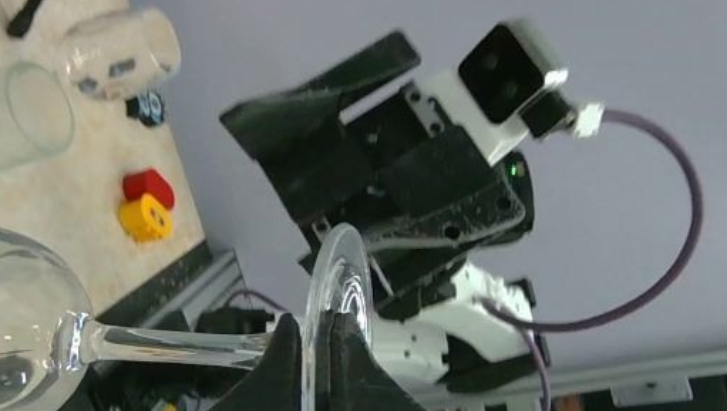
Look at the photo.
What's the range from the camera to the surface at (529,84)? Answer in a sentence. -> I'd say 32.3 centimetres.
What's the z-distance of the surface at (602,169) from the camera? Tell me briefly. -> 83.6 centimetres from the camera.
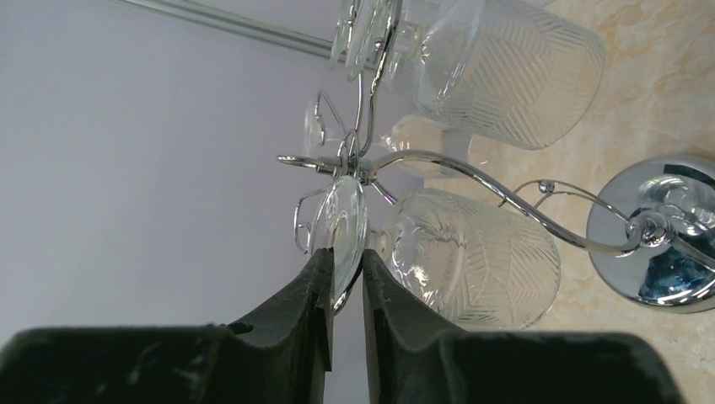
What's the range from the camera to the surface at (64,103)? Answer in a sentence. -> I'd say 70.8 centimetres.
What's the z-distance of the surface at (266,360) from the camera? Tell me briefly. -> 4.5 centimetres from the camera.
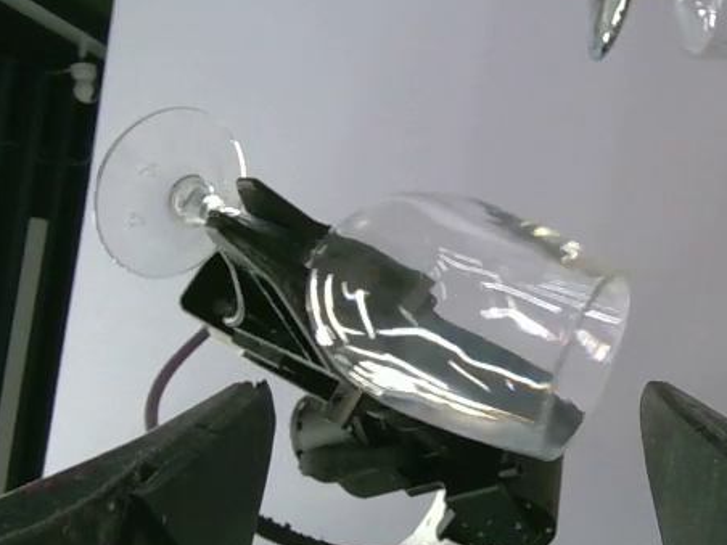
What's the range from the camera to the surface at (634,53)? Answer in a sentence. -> I'd say 78.5 centimetres.
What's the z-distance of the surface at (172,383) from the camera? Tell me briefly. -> 91.3 centimetres from the camera.
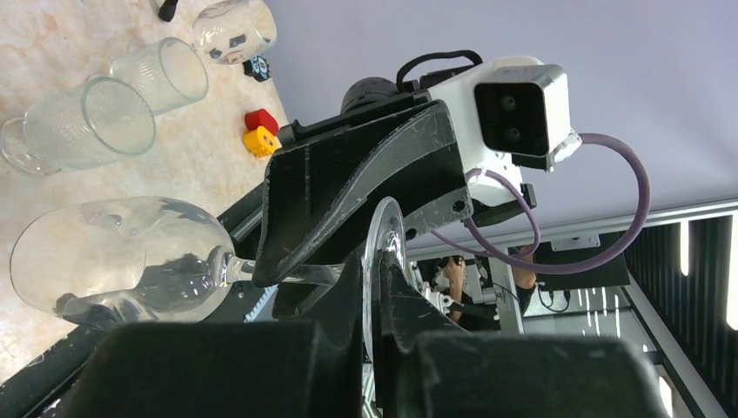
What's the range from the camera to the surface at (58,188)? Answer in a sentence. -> I'd say 36.7 centimetres.
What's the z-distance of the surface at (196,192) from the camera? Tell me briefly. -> 54.1 centimetres from the camera.
